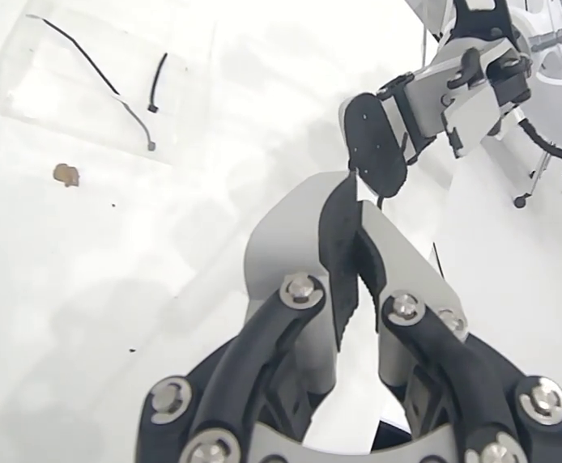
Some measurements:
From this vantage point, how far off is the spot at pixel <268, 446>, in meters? Somewhere near 0.068 m.
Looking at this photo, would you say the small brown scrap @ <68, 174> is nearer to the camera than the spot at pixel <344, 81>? Yes.
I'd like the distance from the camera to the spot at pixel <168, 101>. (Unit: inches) It's 10.7 in away.
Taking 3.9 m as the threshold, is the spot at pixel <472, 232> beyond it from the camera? No.
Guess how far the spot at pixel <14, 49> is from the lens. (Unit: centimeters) Around 23.1 cm.
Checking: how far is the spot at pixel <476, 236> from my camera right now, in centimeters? Looks like 164.9 cm.
